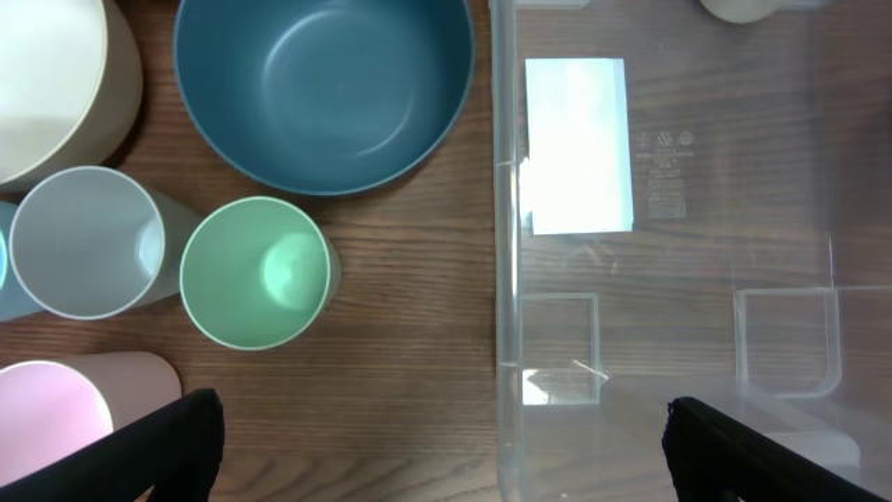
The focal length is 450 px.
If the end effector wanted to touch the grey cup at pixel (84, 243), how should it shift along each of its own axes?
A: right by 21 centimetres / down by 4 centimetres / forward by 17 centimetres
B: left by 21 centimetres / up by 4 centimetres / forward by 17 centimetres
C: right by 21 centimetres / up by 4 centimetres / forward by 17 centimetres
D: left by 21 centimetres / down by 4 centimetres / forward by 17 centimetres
D: left by 21 centimetres / down by 4 centimetres / forward by 17 centimetres
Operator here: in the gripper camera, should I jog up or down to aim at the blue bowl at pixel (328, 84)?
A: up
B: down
A: up
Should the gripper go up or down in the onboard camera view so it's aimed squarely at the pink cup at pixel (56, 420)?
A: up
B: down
B: down
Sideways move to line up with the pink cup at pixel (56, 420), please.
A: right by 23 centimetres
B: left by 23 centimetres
B: left by 23 centimetres
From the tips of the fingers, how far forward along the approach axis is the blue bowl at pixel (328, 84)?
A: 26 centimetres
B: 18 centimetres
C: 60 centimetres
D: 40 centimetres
A: 26 centimetres
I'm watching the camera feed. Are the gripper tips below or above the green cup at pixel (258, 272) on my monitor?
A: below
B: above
A: below
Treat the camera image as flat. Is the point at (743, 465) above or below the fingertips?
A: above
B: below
B: below
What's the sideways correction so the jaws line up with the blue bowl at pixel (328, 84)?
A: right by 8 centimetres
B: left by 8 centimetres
B: left by 8 centimetres
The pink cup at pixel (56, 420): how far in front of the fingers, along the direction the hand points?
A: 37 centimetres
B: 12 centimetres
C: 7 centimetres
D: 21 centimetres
B: 12 centimetres
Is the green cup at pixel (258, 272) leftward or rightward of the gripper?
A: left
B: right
A: left
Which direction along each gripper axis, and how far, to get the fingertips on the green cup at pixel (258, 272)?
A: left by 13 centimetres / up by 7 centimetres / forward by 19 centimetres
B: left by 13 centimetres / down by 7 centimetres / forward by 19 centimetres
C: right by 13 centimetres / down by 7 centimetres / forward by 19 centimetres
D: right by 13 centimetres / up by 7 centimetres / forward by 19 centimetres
B: left by 13 centimetres / down by 7 centimetres / forward by 19 centimetres
